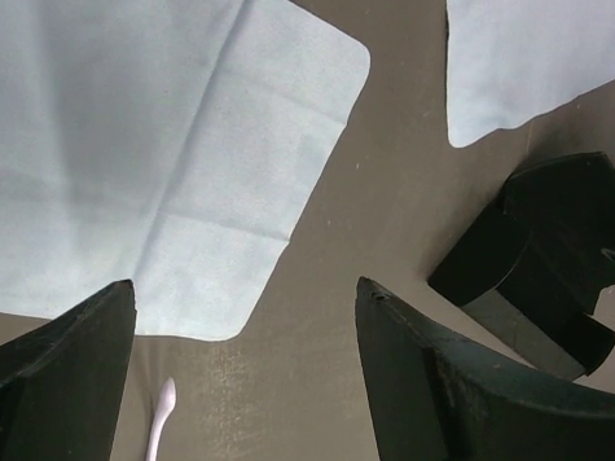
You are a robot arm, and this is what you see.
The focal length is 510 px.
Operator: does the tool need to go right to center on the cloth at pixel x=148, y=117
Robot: No.
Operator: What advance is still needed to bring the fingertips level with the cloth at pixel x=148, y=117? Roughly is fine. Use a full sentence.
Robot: The approach depth from the fingertips to the cloth at pixel x=148, y=117 is about 0.06 m.
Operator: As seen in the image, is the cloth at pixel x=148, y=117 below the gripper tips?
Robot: No.
